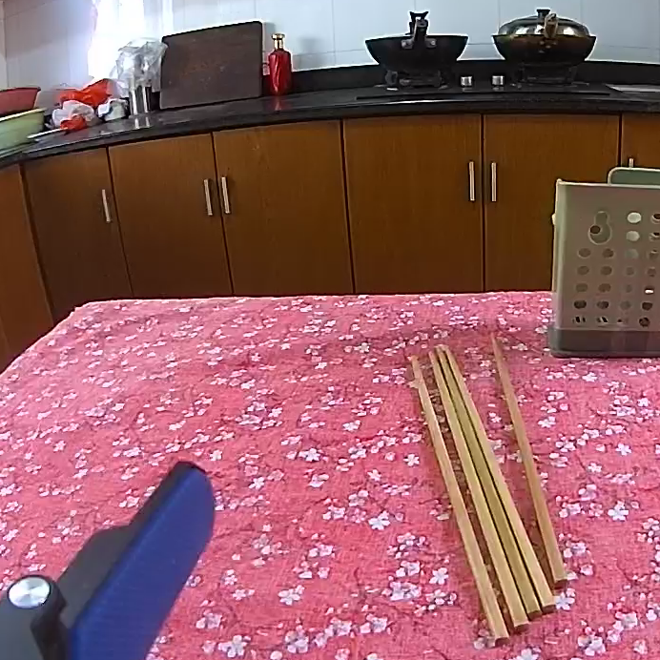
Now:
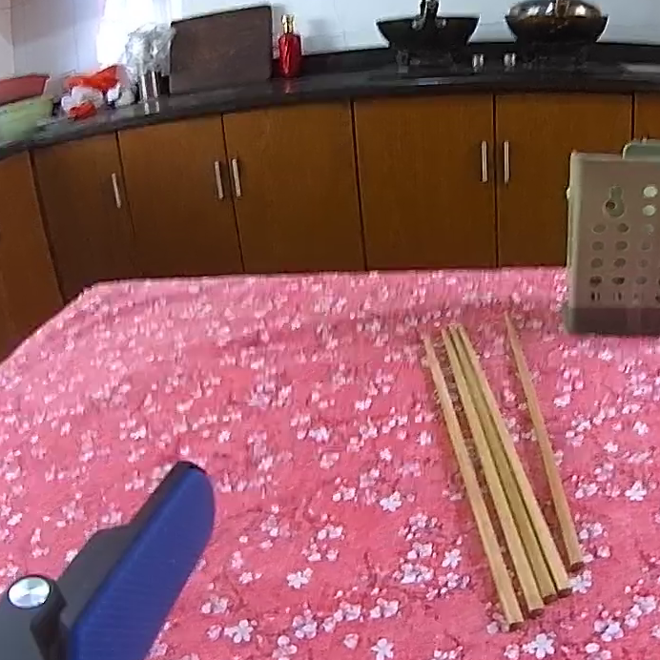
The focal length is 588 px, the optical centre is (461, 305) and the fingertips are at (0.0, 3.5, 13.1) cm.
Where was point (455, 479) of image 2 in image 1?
[443, 499]
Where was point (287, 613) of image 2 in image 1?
[280, 629]
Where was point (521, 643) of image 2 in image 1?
[506, 658]
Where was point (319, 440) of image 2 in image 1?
[309, 460]
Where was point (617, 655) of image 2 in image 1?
out of view
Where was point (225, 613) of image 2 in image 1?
[219, 629]
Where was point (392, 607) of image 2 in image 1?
[381, 623]
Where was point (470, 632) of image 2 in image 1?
[457, 648]
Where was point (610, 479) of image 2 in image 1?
[594, 499]
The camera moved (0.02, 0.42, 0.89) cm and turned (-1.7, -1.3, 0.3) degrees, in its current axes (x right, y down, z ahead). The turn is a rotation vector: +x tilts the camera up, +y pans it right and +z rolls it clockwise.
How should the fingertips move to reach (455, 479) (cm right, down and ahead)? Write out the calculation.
Match in image 1: (443, 499)
Lens distortion: small
Corrected for the turn = (443, 499) rotated by (1.7, 1.3, -0.3) degrees = (457, 480)
Parallax in x = 457 - 455 = 2 px, too small to triangulate
Depth: about 31.9 cm
Right of the camera: about -0.3 cm
Down from the camera: about 9.8 cm
From the fingertips = (right, down, depth) - fingertips = (-0.3, 9.8, 31.9) - (0.0, 3.5, 13.1) = (-0.3, 6.3, 18.8) cm
Is that point where the fingertips would close? no
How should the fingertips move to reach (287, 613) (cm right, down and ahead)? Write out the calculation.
Match in image 1: (280, 629)
Lens distortion: too large to triangulate
Depth: about 23.0 cm
Right of the camera: about -7.8 cm
Down from the camera: about 13.9 cm
From the fingertips = (right, down, depth) - fingertips = (-7.8, 13.9, 23.0) - (0.0, 3.5, 13.1) = (-7.8, 10.4, 9.9) cm
Is that point where the fingertips would close? no
